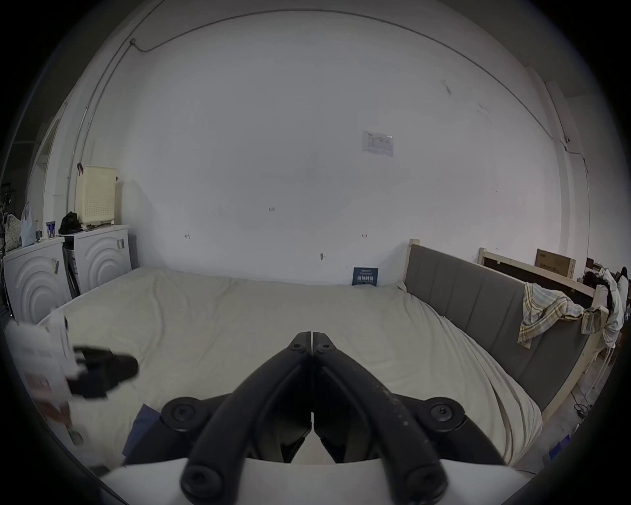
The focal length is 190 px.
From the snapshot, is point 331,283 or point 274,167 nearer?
point 274,167

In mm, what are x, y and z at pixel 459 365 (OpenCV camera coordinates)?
(463, 362, 408)

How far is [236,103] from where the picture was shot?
37.94 inches

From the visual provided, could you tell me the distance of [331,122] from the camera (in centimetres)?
103.5

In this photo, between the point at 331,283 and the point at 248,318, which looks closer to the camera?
the point at 248,318

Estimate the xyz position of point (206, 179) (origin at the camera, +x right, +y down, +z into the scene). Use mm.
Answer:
(-746, -503, 1071)

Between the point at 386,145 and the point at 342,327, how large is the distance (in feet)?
3.787

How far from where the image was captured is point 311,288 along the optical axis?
110.9 cm

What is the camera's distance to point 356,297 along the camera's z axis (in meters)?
1.002

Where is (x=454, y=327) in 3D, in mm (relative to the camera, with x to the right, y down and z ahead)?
(562, 303, 583)

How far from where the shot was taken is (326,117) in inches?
40.41

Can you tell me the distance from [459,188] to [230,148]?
1.735 meters

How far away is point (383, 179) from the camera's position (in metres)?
1.122

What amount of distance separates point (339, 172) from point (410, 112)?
783mm

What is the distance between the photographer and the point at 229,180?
3.556 feet

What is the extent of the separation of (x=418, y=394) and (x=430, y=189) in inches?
50.28

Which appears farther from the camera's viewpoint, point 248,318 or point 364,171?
point 364,171

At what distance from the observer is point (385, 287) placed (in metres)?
1.172

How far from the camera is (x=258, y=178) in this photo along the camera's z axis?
42.97 inches

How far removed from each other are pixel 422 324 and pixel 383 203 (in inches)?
31.34

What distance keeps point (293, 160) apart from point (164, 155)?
1061mm
